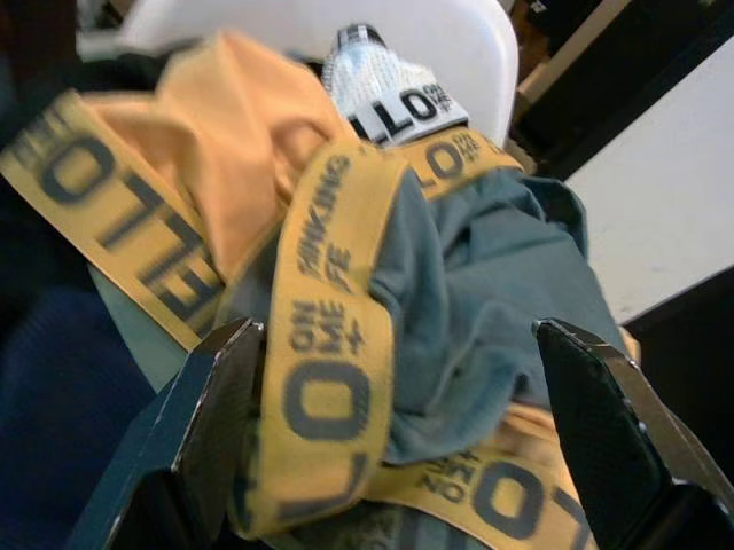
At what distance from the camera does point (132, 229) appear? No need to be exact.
5 in
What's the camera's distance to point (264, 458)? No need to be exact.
4 in
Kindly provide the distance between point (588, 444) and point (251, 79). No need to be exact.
6 in
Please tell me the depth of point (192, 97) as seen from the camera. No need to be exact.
6 in
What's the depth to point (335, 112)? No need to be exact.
7 in
